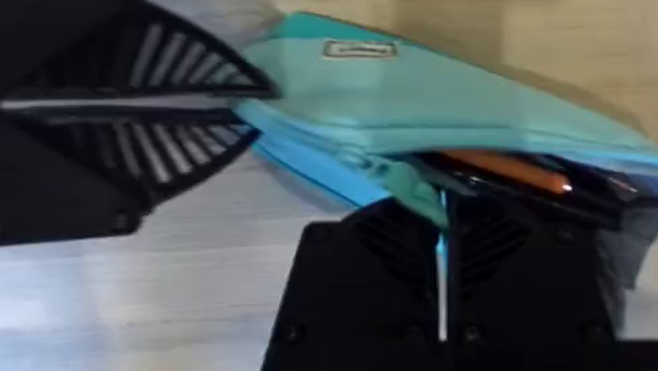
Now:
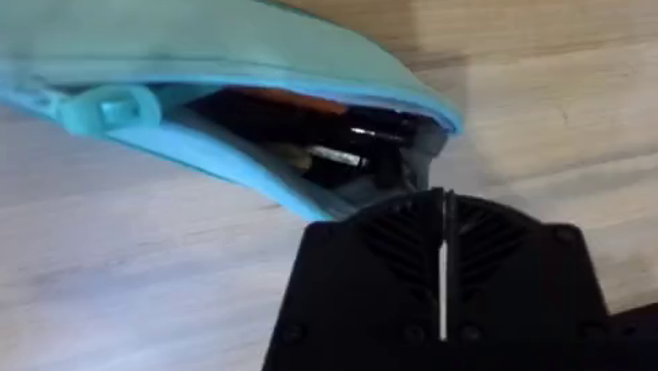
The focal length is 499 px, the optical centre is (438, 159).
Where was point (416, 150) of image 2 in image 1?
[625, 233]
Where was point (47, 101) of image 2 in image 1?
[348, 165]
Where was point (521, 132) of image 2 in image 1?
out of view
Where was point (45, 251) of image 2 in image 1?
[259, 293]
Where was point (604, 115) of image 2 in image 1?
out of view
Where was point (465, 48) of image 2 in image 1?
out of view
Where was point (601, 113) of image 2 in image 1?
out of view
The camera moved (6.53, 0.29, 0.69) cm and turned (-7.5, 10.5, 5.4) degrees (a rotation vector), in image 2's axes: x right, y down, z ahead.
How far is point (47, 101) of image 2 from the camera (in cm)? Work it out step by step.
Same point in image 1: (348, 165)
Lens distortion: small
Without the rotation = (348, 165) rotated by (7.5, -10.5, -5.4) degrees = (246, 111)
Parallax in x = 246 - 47 = 199 px
Pixels from centre = 246 - 438 = -192 px
Depth = (focal length × move right - pixels from centre × move ahead) / parallax = (499 × 6.53 - (-192) × 0.69) / 199 = (3258.47 - (-132.48)) / 199 = 3390.95 / 199 = 17.0 cm
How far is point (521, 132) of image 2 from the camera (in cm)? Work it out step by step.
Same point in image 1: out of view, so can't triangulate
Estimated depth ≈ 34.5 cm
